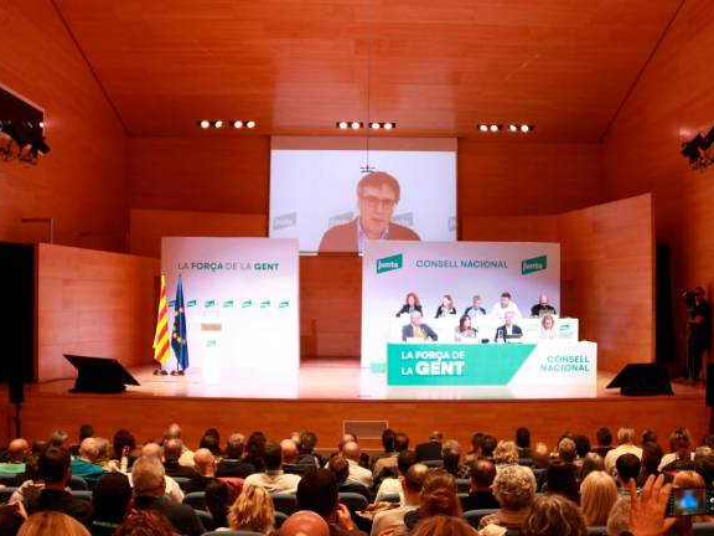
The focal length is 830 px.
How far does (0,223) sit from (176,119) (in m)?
5.13

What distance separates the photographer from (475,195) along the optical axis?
16.0 m

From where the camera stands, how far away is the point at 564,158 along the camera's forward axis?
1605cm

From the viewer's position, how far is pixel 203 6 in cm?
1239

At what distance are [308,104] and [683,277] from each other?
6966 millimetres

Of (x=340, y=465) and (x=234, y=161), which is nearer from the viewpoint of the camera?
(x=340, y=465)

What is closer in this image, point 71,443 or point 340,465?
point 340,465

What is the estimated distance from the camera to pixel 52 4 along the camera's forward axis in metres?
12.5

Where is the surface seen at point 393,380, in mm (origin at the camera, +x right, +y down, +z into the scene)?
(433, 1324, 9812)

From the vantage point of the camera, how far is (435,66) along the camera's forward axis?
44.7 ft

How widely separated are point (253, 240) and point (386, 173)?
3.42m

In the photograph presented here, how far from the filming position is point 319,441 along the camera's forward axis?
9.26 m

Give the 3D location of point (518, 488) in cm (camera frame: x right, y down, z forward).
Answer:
(63, 85, 321)

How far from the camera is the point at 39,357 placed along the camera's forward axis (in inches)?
422

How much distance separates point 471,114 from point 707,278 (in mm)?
5412

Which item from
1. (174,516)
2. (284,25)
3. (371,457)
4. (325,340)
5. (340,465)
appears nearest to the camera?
(174,516)

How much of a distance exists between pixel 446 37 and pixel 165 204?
6430mm

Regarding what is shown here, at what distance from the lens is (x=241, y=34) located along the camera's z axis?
42.5 ft

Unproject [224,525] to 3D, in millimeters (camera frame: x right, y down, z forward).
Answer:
(-624, 1216, 3954)

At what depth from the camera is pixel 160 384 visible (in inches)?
429

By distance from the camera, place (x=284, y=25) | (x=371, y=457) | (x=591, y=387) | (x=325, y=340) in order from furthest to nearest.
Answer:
(x=325, y=340) → (x=284, y=25) → (x=591, y=387) → (x=371, y=457)

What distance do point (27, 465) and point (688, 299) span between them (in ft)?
29.2

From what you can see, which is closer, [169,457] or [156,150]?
[169,457]
